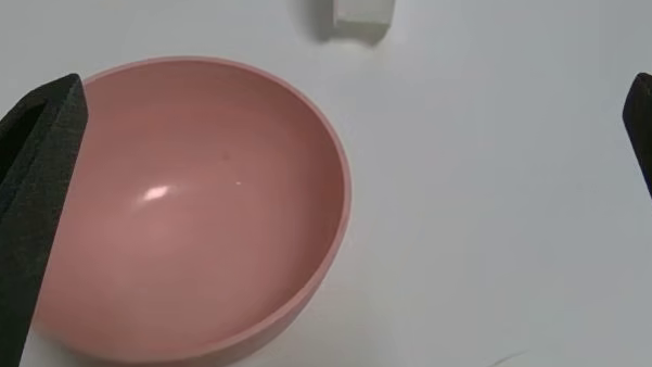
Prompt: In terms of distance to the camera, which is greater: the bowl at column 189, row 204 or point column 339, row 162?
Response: the bowl at column 189, row 204

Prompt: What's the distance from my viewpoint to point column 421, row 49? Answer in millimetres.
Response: about 447 millimetres

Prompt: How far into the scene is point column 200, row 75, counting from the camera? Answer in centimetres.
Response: about 33.6 centimetres

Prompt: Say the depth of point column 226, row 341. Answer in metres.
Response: about 0.267 metres

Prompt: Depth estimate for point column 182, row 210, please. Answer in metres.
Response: about 0.356 metres

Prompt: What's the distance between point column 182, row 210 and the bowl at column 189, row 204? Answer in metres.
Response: about 0.004 metres

